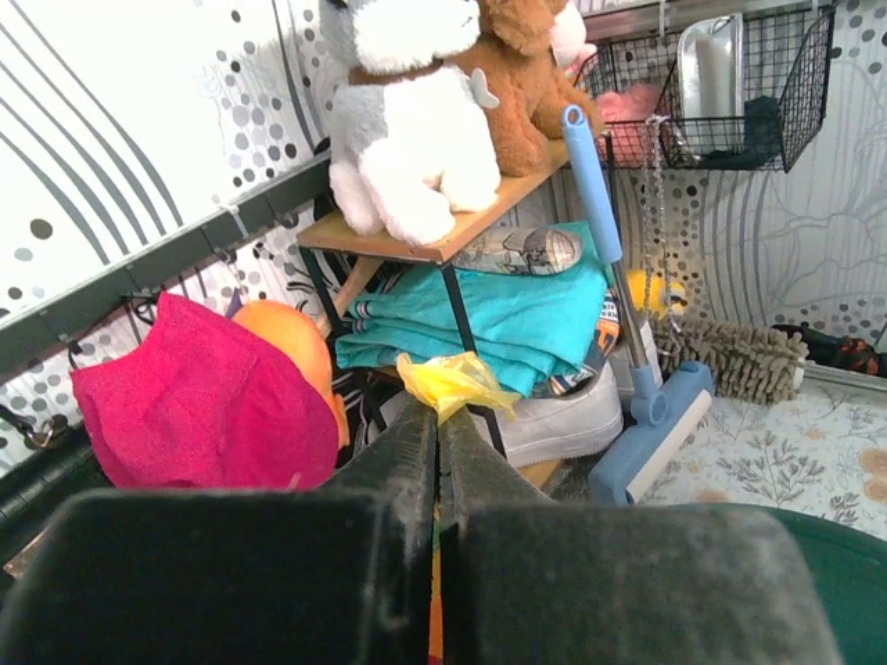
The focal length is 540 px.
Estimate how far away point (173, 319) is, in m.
0.411
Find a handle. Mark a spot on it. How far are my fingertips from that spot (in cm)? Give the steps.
Where the fingertips would meet: pixel (436, 397), depth ≈ 15.0 cm
Handle: pixel (577, 132), depth ≈ 47.6 cm
Ahead = object depth − fingertip depth = 47.6 − 15.0 = 32.6 cm
Right of the fingertips ≈ 12.1 cm
Down from the fingertips ≈ -20.1 cm
Distance = √(ahead² + right² + down²) = √(32.6² + 12.1² + (-20.1)²) = 40.2 cm
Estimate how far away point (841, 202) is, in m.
0.656
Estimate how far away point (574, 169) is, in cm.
50.1
